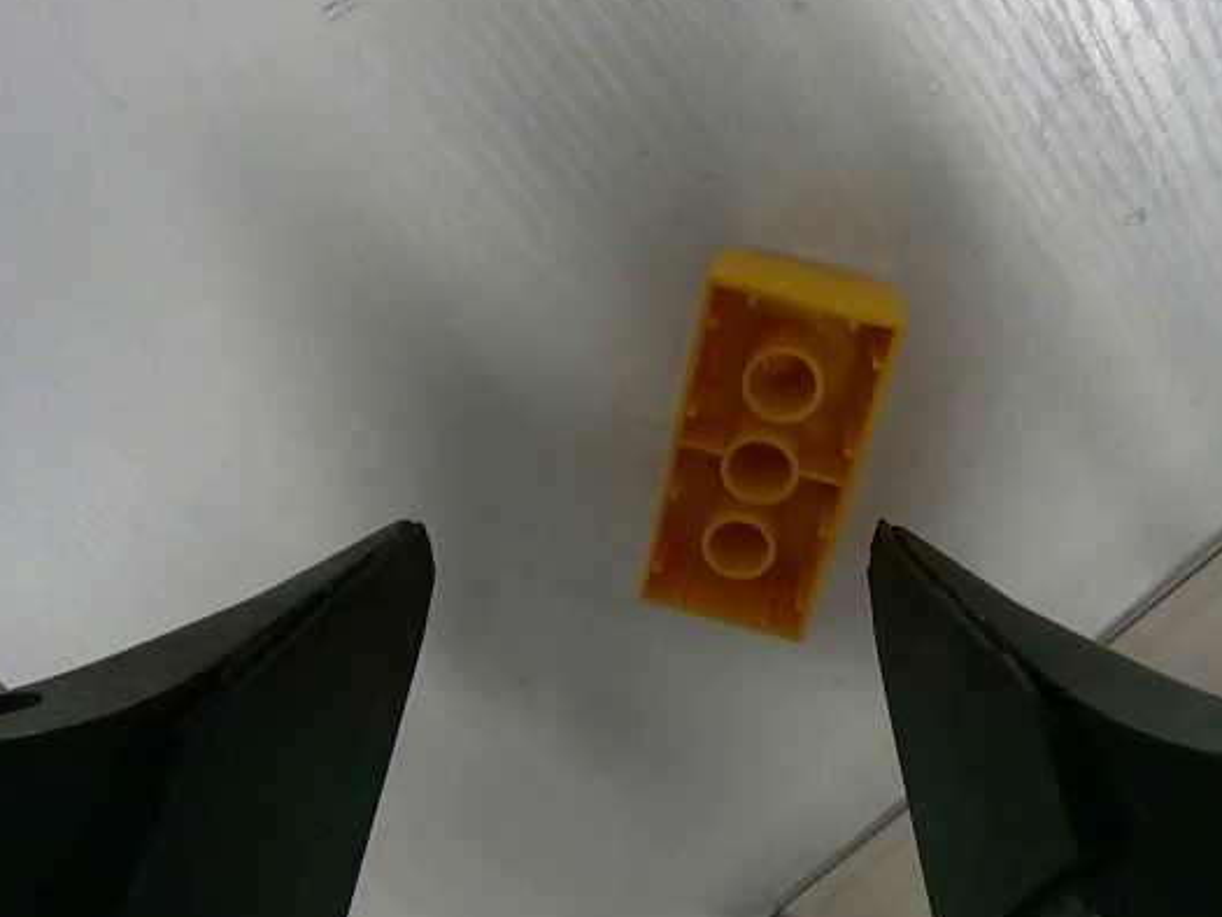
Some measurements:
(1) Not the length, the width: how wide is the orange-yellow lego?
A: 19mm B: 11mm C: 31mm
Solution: C
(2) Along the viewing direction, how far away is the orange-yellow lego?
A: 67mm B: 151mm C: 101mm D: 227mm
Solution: B
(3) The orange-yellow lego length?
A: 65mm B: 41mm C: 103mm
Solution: A
